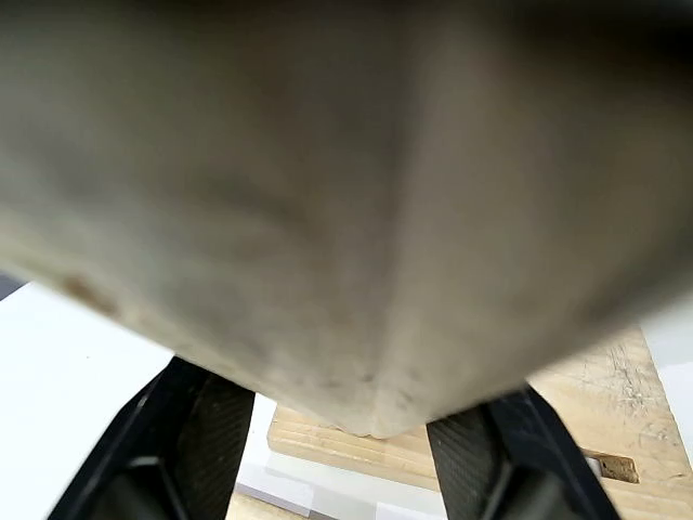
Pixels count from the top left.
Work out how much farther pixel (225, 408) lies from the camera than pixel (300, 233) does. In mm, please.

The distance from the camera to pixel (225, 408) exceeds that to pixel (300, 233) by 25 millimeters.

Work out how far pixel (543, 44) is from the camera's viewpoint. In mm, please.

Pixel (543, 44) has a depth from the camera of 49 millimeters.

distance camera pixel (286, 315)
In mm, please.

Pixel (286, 315) has a depth from the camera of 53 millimeters.

What's the distance to pixel (235, 192) from the camera position in mm?

Looking through the camera, pixel (235, 192) is about 42 millimeters away.

How far is pixel (543, 44) away from pixel (102, 272) in mm?

The 3D distance between pixel (543, 44) and pixel (102, 272) comes to 77 millimeters.

Please give distance of pixel (300, 233) from pixel (235, 192). In mm, please.

Pixel (300, 233) and pixel (235, 192) sit about 10 millimeters from each other.

depth from camera for pixel (136, 236)
In mm, please.

Pixel (136, 236) is at a depth of 47 millimeters.

